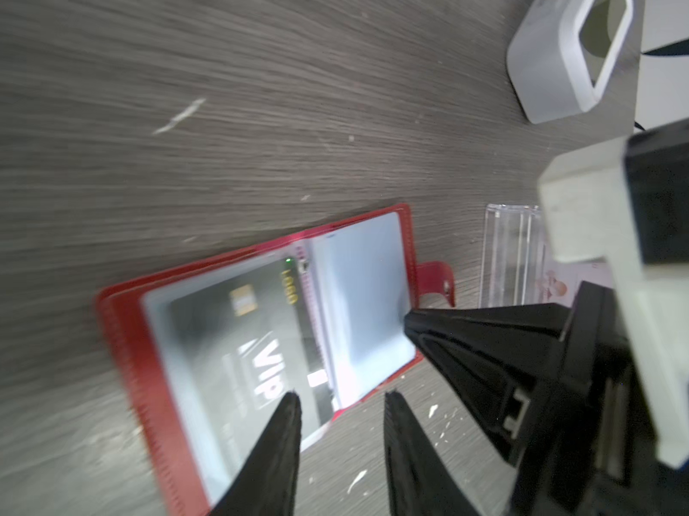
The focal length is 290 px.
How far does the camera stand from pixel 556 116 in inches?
9.95

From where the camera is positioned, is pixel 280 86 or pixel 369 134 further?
pixel 369 134

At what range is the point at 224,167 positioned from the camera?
11.8 cm

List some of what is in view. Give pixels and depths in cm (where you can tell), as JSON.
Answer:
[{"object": "clear acrylic box", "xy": [509, 254]}, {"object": "whitish-pink card", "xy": [561, 285]}, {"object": "red card holder", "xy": [126, 326], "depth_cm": 10.2}]

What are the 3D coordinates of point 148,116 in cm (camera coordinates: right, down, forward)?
(-7.1, -4.9, 10.1)

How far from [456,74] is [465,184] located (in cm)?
7.3

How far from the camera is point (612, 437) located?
0.10 metres

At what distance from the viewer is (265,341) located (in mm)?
130

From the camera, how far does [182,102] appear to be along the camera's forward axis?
107mm

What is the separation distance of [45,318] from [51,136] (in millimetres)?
55

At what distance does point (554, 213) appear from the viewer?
3.38 inches

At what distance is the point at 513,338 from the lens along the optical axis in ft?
0.42

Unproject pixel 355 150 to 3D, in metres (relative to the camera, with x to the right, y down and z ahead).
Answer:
(0.006, -0.055, 0.158)

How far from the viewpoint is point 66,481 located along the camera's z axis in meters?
0.10

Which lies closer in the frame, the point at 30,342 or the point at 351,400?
the point at 30,342

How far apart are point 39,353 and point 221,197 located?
77 mm

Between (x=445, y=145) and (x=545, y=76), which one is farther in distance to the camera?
(x=545, y=76)

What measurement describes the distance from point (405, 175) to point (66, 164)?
16.0 centimetres
